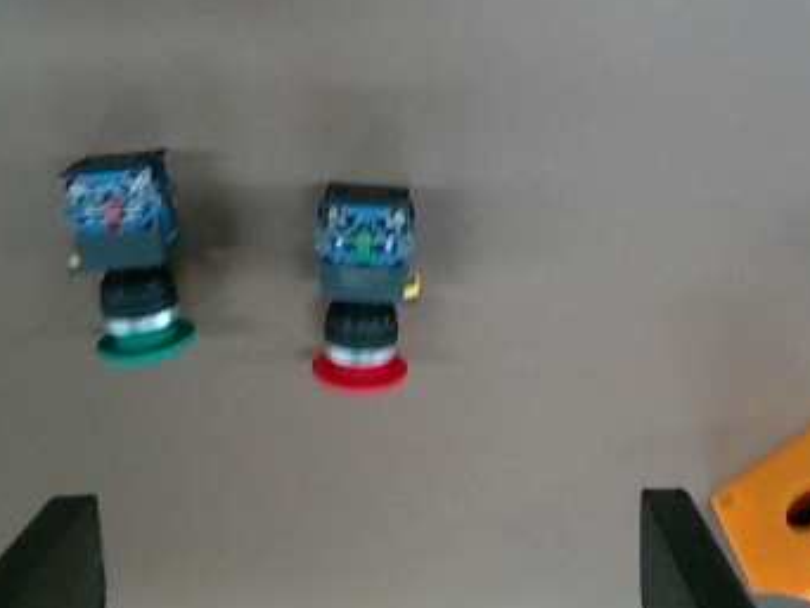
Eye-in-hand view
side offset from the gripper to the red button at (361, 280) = left: 1.4 cm
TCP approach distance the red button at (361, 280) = 18.2 cm
